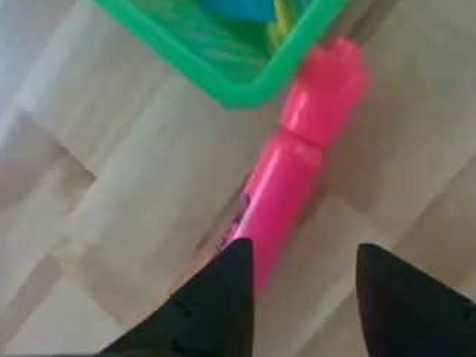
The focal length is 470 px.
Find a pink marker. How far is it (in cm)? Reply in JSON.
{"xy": [297, 157], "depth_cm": 12.2}
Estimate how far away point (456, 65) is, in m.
0.125
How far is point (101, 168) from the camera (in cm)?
15.2
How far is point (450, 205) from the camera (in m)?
0.127
